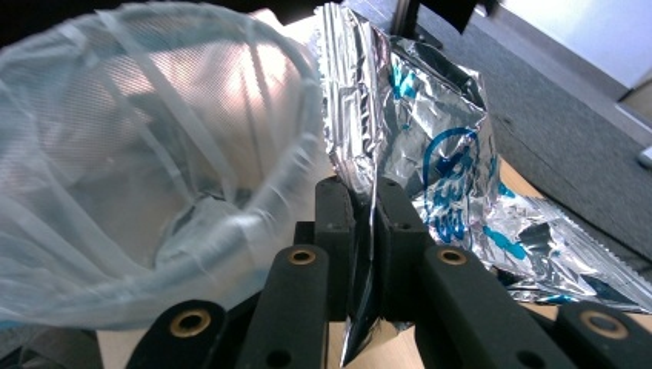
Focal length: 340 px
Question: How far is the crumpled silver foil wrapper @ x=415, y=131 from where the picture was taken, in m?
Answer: 0.12

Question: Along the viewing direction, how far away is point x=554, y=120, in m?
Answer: 1.38

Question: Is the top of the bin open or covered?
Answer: The top of the bin is open.

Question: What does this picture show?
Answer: A black gripper is holding a crumpled silver wrapper with blue markings next to a mesh bin lined with a clear plastic bag.

